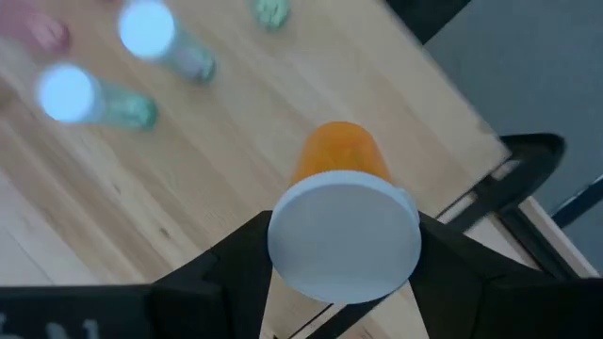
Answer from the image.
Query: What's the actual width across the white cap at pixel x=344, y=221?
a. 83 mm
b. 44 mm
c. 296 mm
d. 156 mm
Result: b
